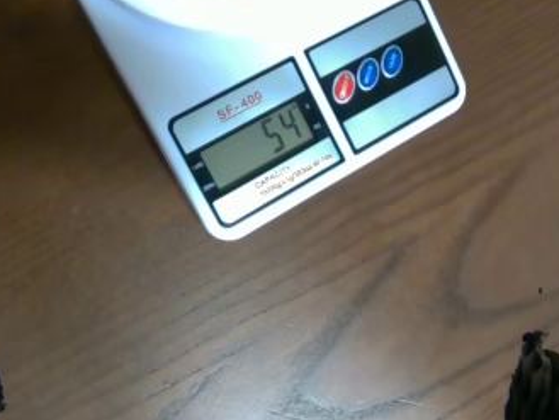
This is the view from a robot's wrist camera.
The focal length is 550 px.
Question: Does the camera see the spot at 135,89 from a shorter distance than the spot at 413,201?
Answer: yes

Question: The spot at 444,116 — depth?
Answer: around 279mm

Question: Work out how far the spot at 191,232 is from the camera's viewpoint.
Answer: around 261mm

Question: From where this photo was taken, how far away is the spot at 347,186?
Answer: around 280mm

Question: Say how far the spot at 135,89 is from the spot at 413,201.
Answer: around 150mm

